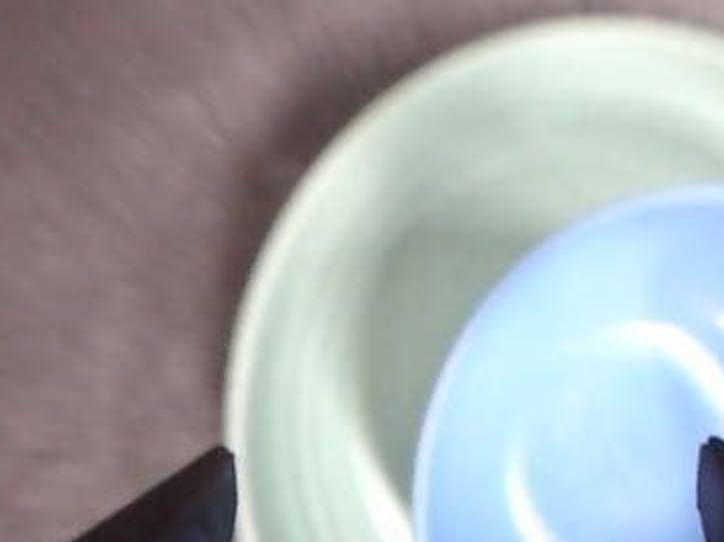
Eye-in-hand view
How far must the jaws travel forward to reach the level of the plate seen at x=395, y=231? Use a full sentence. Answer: The forward offset of the plate seen at x=395, y=231 from the gripper's fingertips along the gripper's axis is 119 mm.
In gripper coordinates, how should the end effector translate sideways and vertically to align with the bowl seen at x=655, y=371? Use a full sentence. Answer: It's 50 mm right and 49 mm down in the gripper's frame.
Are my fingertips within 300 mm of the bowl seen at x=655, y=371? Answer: yes
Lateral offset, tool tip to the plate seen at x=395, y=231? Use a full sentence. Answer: I need to move sideways to line up with the plate seen at x=395, y=231, and the move is 21 mm left.
